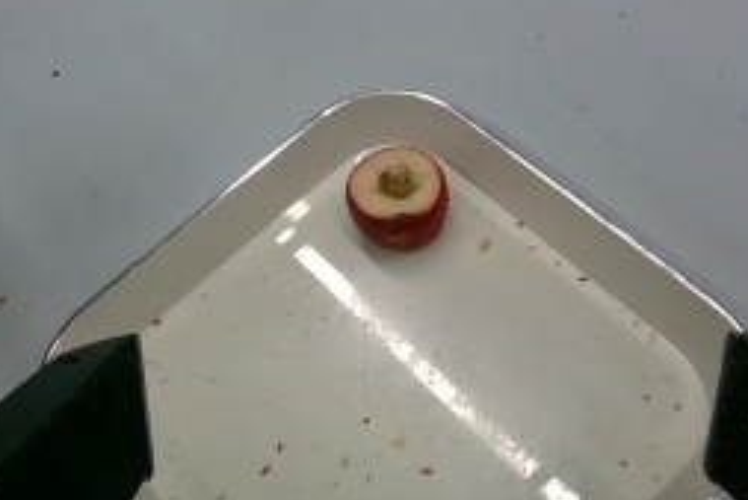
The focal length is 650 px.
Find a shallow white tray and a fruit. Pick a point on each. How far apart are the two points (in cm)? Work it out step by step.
Shallow white tray: at (427, 486), depth: about 16.5 cm
Fruit: at (397, 181), depth: about 18.7 cm
Offset in the image plane: about 8.3 cm
Depth offset = 18.7 - 16.5 = 2.2 cm
Straight-line distance = sqrt(offset in the image plane^2 + depth offset^2) = sqrt(8.3^2 + 2.2^2) = 8.6 cm
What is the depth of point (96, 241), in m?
0.22
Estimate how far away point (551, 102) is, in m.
0.21
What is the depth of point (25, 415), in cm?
7.0
